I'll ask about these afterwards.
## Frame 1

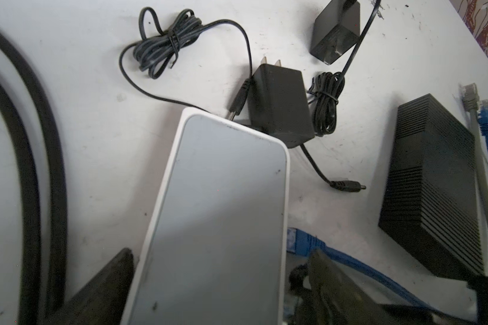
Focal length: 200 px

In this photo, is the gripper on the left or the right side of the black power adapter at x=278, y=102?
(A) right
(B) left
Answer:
(B) left
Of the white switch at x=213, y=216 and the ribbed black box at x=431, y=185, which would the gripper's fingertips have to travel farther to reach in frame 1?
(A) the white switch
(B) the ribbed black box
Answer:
(B) the ribbed black box
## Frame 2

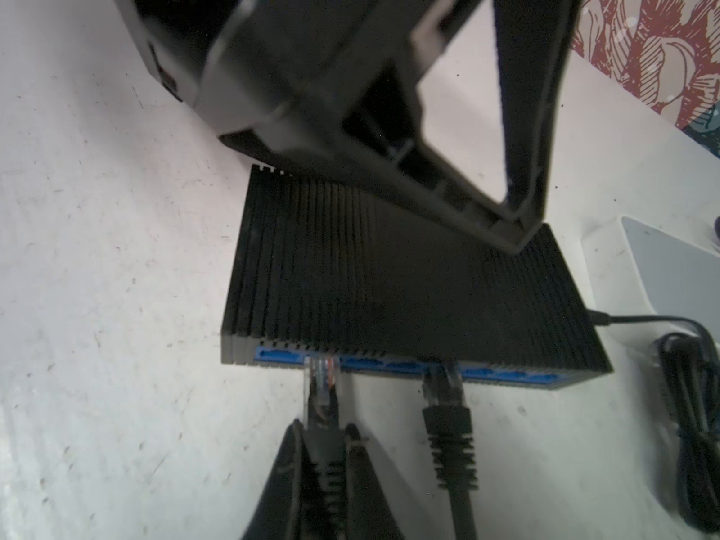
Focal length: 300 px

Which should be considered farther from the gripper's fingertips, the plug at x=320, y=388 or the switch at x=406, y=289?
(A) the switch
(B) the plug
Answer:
(A) the switch
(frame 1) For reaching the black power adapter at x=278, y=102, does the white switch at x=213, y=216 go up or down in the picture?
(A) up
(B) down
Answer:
(A) up
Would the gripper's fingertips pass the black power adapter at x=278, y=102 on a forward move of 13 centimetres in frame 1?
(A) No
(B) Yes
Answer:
(B) Yes
